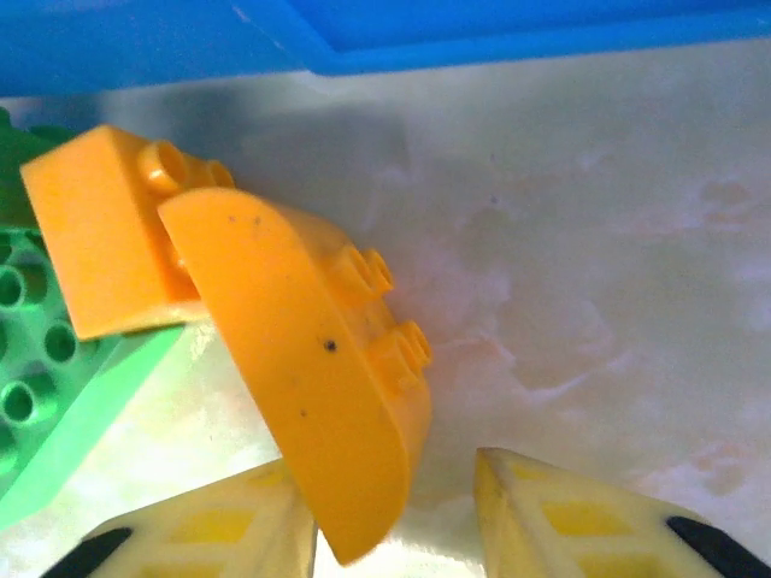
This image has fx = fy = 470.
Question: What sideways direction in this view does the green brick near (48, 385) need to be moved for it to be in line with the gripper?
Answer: right

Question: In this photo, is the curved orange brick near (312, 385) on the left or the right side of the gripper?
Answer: left

